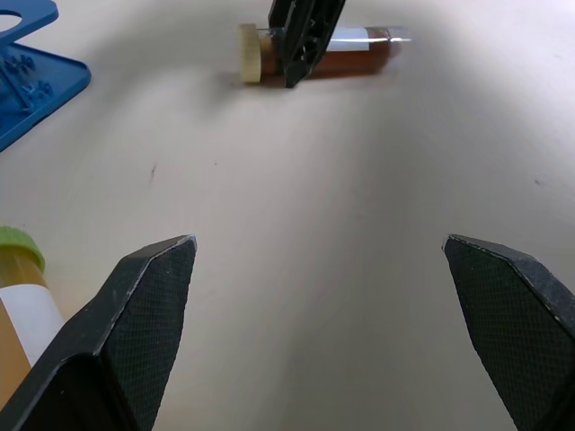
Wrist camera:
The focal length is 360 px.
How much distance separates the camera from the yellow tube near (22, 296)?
About 5.0 inches
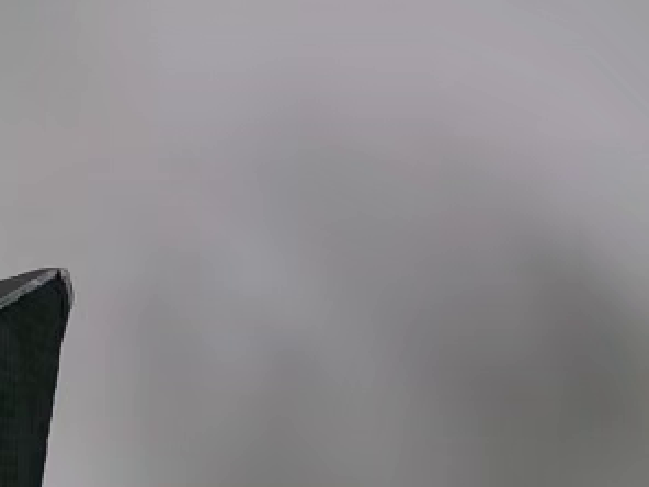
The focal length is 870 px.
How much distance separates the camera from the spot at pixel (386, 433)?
About 6.2 inches
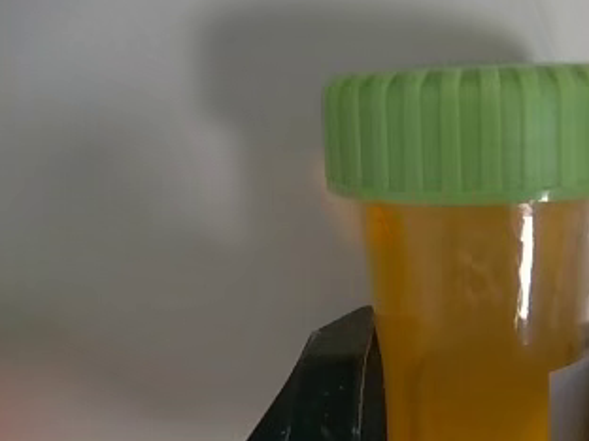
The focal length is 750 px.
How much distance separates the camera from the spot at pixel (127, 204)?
About 4.6 inches
